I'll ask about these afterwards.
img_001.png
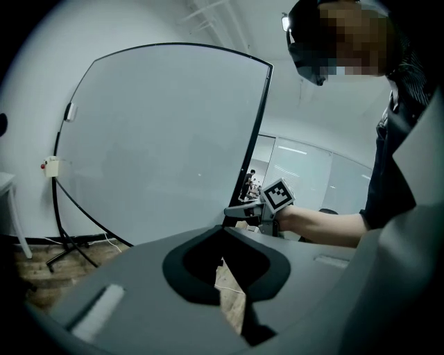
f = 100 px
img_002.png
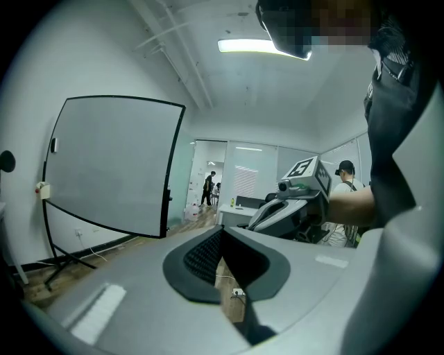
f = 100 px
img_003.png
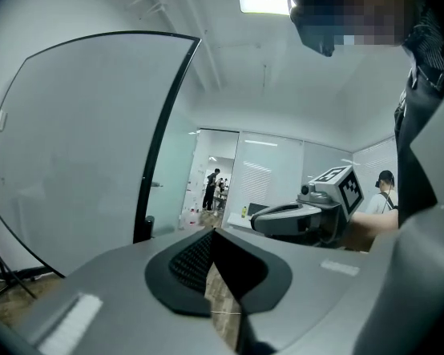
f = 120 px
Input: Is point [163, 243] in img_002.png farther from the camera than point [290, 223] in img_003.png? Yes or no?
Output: no
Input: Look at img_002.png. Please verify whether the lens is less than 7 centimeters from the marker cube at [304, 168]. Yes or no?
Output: no
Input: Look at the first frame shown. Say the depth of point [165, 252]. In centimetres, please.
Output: 6.2
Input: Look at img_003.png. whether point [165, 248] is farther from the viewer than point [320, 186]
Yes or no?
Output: no
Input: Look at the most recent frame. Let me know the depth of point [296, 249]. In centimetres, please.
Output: 6.9
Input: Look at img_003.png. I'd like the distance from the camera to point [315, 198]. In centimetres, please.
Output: 17.3
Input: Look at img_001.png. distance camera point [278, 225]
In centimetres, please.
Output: 22.1
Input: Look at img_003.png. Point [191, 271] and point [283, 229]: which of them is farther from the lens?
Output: point [283, 229]
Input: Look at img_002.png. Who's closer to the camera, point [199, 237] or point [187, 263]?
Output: point [187, 263]
